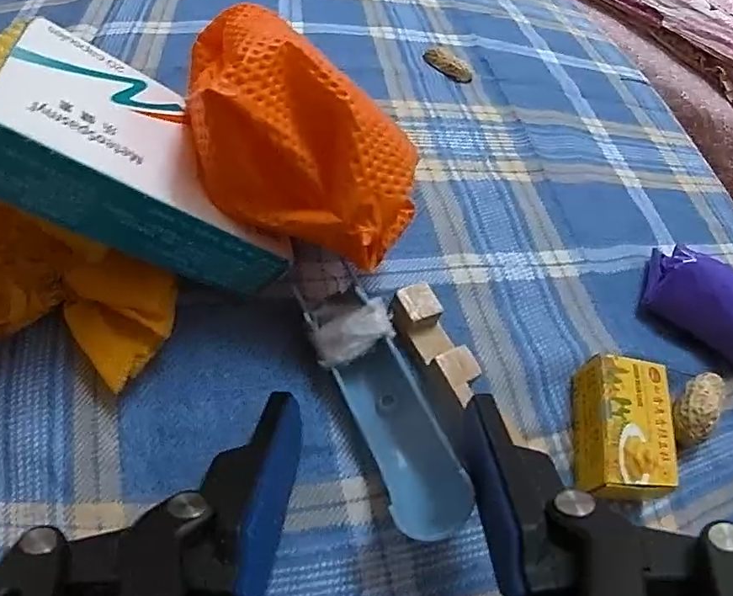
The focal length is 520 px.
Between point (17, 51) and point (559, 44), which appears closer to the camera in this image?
point (17, 51)

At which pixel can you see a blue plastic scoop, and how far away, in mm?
(403,434), 129 mm

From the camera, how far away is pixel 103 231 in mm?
107

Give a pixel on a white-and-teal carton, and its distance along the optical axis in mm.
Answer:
[100,156], 97 mm

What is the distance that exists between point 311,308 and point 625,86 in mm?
261

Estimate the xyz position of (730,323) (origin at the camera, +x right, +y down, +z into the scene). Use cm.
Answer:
(13.5, 1.1, 15.8)

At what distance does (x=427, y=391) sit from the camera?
13.6 cm

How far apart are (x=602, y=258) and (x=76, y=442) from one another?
188mm

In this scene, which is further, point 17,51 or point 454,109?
point 454,109

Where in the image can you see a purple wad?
[719,321]

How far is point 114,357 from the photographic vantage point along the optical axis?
119 millimetres

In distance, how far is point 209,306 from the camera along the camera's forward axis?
0.143 m

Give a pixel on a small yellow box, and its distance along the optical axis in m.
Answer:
[626,434], 0.127 m

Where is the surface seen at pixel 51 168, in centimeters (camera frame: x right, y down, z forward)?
(-6.5, -2.6, 8.9)

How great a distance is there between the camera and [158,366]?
0.426 ft

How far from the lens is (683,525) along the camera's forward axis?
0.428 ft

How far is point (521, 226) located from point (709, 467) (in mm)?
114

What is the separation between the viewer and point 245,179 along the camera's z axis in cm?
11.6

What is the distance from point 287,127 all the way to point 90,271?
0.208 ft

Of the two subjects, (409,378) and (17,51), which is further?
(409,378)

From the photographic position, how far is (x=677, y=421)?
145 millimetres

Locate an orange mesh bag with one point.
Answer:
[294, 140]
